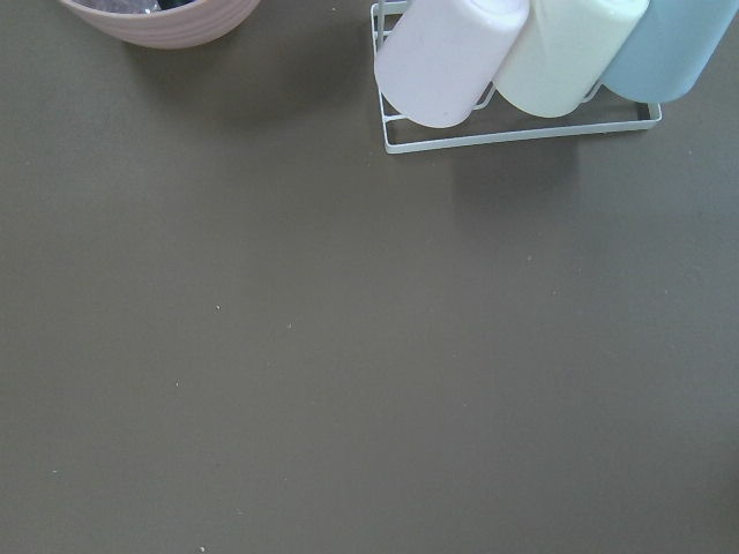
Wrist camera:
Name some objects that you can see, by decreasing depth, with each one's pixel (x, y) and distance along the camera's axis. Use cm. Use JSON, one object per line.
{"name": "white metal rack", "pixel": [644, 117], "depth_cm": 45.4}
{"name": "pink bowl", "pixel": [200, 22], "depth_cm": 39.5}
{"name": "light blue cup", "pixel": [669, 50], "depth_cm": 32.7}

